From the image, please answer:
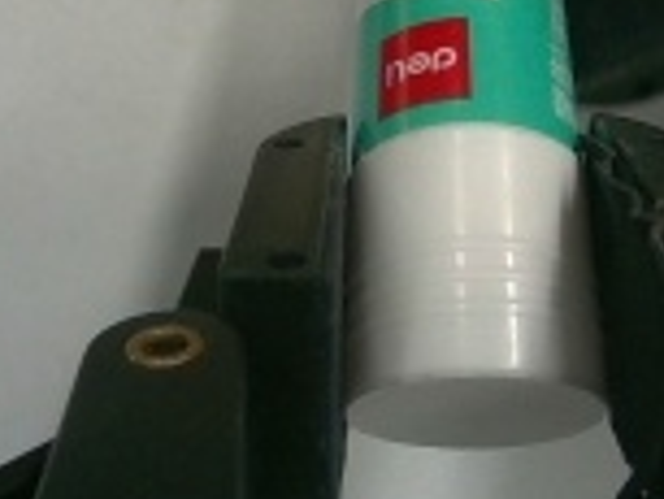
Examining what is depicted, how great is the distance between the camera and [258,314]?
0.229 ft

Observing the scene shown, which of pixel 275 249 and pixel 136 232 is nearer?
pixel 275 249

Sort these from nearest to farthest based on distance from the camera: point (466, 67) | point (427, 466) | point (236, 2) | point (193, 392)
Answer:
point (193, 392) → point (466, 67) → point (427, 466) → point (236, 2)

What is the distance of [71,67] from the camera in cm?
19.7

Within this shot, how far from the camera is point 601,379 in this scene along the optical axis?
7.8 centimetres

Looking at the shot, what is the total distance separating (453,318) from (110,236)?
12.1 cm

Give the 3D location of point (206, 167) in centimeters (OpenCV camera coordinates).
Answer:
(-2.5, -1.7, 19.1)

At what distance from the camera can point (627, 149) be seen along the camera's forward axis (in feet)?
0.265

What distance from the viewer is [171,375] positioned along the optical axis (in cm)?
6.5

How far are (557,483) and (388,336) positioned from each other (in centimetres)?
10.8

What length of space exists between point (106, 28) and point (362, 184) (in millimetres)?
132

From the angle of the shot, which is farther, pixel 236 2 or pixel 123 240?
pixel 236 2

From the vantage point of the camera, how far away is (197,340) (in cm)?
6.9

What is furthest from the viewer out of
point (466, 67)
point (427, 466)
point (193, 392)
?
point (427, 466)

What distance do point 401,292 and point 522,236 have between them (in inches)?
0.44

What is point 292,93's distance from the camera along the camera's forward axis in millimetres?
197

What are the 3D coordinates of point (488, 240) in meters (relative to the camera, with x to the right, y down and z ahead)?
(0.013, -0.001, 0.078)

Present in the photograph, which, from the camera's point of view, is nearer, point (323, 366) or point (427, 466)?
point (323, 366)

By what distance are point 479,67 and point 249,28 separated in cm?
12.6

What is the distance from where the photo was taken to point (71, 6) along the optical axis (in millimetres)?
202

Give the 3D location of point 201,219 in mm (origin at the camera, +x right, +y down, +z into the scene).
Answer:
(-25, -6, 187)

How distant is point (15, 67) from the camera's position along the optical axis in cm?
19.6
